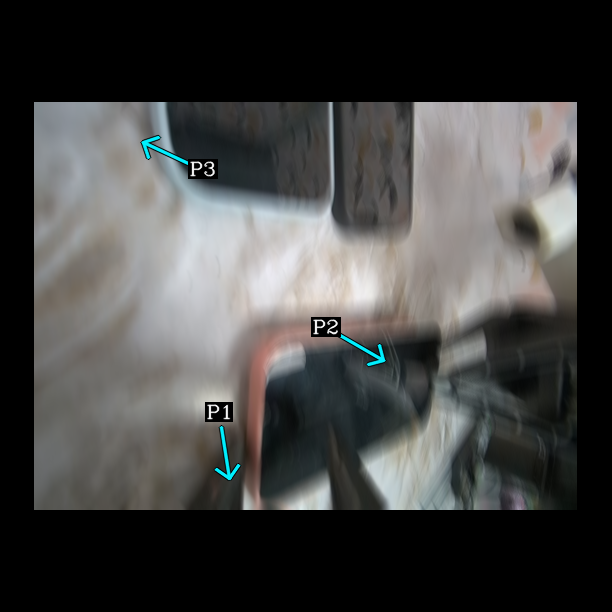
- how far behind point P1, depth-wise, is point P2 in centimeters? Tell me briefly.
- Estimated 7.6 centimetres.
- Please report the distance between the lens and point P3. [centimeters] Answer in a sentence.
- That's 6.9 centimetres.
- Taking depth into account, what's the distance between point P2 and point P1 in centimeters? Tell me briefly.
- approx 10.5 centimetres
